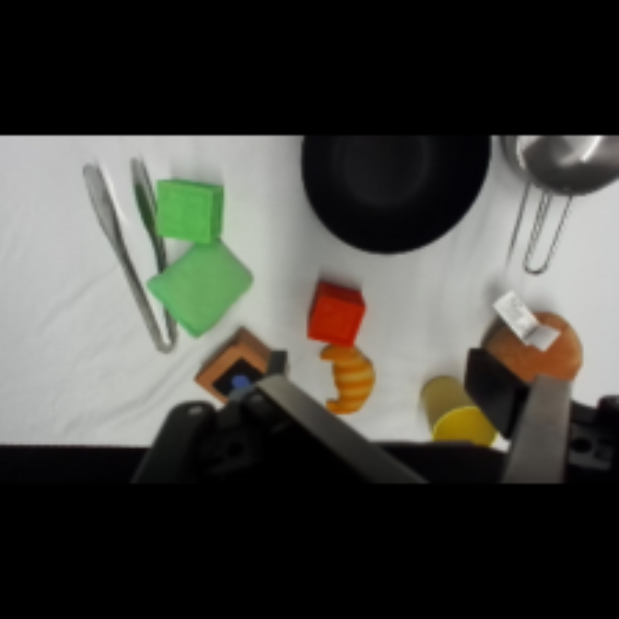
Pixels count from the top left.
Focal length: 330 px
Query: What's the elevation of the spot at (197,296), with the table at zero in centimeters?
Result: Its height is 5.3 centimeters.
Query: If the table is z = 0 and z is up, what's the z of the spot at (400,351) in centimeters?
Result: Its height is 0.0 centimeters.
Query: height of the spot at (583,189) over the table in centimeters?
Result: It's 4.3 centimeters up.
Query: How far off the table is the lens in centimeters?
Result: It's 41.2 centimeters up.
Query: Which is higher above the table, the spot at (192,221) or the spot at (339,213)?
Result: It's the spot at (192,221).
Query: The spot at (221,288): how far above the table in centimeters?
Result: Its height is 3.8 centimeters.
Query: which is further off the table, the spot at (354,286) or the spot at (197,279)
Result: It's the spot at (197,279).
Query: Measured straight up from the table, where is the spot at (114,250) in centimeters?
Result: It's 1.6 centimeters up.
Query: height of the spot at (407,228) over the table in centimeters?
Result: Its height is 3.0 centimeters.
